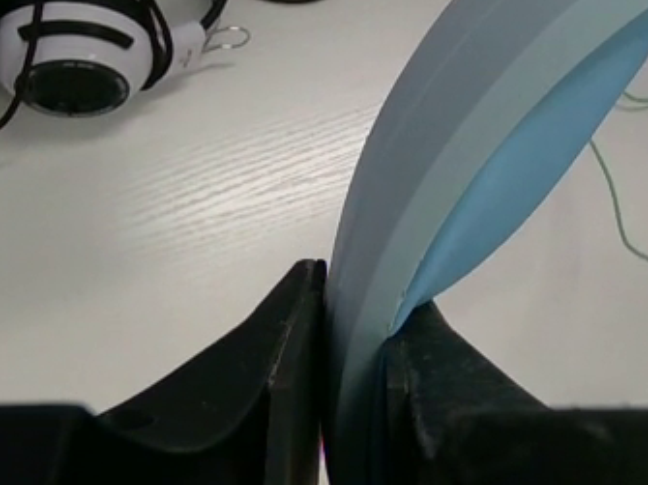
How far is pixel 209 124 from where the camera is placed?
0.545 m

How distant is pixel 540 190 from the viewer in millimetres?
117

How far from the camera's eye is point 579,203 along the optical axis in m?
0.609

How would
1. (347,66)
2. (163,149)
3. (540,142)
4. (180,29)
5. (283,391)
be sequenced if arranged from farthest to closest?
(347,66)
(163,149)
(180,29)
(540,142)
(283,391)

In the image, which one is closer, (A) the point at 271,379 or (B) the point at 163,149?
(A) the point at 271,379

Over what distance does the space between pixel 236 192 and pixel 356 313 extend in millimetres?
441

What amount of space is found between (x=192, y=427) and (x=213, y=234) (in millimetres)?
464

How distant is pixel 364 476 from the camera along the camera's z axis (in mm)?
116

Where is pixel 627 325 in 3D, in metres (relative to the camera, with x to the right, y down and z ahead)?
(0.245, 0.067, 0.598)

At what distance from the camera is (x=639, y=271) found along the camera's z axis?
0.611 metres

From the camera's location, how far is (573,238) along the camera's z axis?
601 millimetres

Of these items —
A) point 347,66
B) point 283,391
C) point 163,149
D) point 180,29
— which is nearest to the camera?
point 283,391

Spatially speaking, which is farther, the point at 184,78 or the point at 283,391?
the point at 184,78

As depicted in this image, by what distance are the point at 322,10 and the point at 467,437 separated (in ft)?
1.911

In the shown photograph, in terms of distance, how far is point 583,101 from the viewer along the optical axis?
0.357 ft

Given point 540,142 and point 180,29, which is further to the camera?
point 180,29

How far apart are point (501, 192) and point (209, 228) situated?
0.432 m

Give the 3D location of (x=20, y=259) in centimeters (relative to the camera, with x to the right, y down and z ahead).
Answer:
(-19.2, 1.0, 49.7)

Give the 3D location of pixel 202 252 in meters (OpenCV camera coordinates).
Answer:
(-0.082, 0.006, 0.526)

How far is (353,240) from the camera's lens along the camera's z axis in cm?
11.1

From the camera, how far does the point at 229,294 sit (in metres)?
0.525

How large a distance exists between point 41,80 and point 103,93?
1.47 inches

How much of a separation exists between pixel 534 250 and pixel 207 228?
10.00 inches
